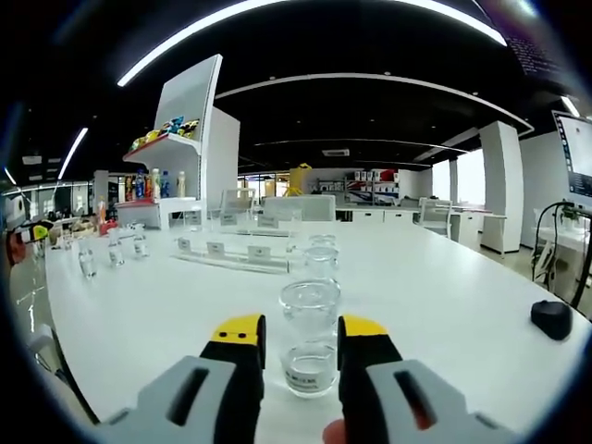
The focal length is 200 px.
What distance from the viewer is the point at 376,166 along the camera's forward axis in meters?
5.73

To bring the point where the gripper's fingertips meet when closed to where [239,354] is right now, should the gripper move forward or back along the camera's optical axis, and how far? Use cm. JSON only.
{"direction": "back", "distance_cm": 6.4}

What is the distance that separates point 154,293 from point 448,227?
281.6 centimetres

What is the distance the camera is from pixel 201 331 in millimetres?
181

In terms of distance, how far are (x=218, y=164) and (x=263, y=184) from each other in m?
2.69

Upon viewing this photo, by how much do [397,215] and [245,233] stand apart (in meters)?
2.32

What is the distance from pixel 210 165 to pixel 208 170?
0.11 metres

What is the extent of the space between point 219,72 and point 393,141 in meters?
4.54

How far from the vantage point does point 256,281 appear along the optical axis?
34.0 centimetres

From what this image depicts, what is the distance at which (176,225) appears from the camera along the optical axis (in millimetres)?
1032

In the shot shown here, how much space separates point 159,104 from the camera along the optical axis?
1194 mm

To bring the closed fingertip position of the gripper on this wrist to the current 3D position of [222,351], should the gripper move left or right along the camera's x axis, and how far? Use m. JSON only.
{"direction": "left", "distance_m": 0.045}

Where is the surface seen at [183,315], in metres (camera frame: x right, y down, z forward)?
(-0.162, 0.125, 0.204)

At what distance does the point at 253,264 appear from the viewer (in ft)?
1.30

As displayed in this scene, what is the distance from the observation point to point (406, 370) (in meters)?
0.05

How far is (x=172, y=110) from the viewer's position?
3.765ft

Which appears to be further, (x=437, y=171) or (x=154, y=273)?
(x=437, y=171)

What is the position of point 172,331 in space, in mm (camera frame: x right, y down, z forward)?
(-157, 130, 167)

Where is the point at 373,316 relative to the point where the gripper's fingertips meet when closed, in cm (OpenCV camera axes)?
(7.8, 6.6, 9.3)

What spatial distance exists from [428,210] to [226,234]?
2496 millimetres

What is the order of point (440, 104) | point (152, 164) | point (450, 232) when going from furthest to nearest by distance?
1. point (440, 104)
2. point (450, 232)
3. point (152, 164)

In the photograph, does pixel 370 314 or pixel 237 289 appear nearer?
pixel 370 314

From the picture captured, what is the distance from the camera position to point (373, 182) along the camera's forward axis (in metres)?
5.50

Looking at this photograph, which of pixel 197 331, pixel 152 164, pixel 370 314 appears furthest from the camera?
pixel 152 164

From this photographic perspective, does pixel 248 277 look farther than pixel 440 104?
No

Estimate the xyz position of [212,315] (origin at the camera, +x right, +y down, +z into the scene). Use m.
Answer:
(-0.122, 0.124, 0.218)

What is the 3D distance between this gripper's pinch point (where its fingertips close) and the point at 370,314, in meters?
0.14
